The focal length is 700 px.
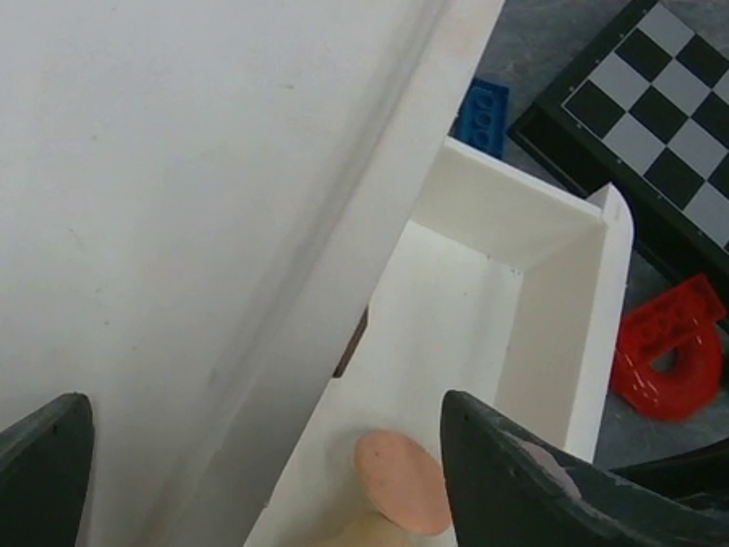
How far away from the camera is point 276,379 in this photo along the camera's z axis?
0.151 metres

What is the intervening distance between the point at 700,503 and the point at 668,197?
27.0 centimetres

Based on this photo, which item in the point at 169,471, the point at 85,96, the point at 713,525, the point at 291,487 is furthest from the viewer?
the point at 291,487

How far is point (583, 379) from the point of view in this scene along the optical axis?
0.299 m

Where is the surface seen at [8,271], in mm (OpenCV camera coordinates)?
(-80, -1, 149)

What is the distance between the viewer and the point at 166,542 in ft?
0.433

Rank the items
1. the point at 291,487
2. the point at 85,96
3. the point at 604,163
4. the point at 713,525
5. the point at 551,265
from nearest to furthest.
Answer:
the point at 713,525
the point at 85,96
the point at 291,487
the point at 551,265
the point at 604,163

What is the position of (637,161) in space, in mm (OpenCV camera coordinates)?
(180, -74, 502)

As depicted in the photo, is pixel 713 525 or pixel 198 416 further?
pixel 198 416

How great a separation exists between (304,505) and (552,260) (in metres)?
0.170

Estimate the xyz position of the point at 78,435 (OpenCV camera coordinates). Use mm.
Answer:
(-55, 31, 128)

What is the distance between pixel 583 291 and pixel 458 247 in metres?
0.075

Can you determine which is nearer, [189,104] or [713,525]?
[713,525]

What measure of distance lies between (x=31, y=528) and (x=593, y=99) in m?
0.484

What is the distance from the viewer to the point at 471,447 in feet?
0.417

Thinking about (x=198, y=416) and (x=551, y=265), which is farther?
(x=551, y=265)

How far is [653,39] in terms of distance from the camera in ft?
1.806

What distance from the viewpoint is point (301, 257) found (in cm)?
17.2

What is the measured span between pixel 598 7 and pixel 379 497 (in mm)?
472

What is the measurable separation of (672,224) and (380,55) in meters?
0.349

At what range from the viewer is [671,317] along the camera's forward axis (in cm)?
48.4

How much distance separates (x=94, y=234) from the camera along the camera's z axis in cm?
15.9

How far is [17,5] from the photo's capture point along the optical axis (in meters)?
0.174
